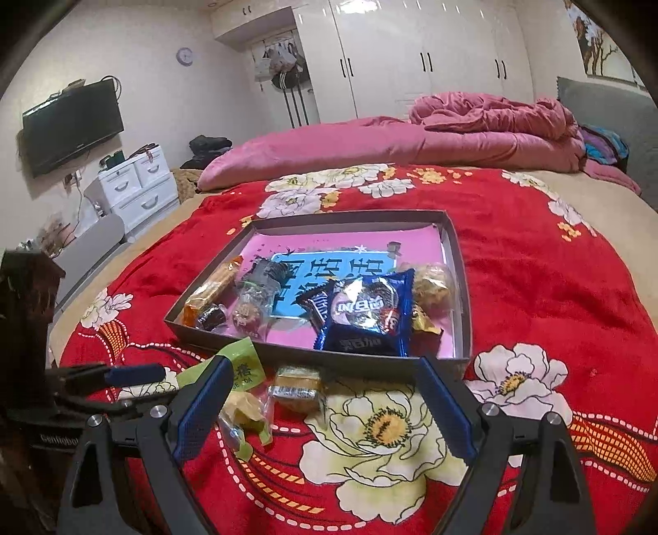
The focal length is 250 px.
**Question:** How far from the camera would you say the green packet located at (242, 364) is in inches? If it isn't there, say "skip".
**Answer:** 7.0

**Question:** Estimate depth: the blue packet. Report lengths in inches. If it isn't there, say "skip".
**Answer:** 7.0

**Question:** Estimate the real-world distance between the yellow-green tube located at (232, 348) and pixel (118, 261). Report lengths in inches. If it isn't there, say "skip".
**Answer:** skip

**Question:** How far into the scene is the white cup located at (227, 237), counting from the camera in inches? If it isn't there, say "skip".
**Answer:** skip

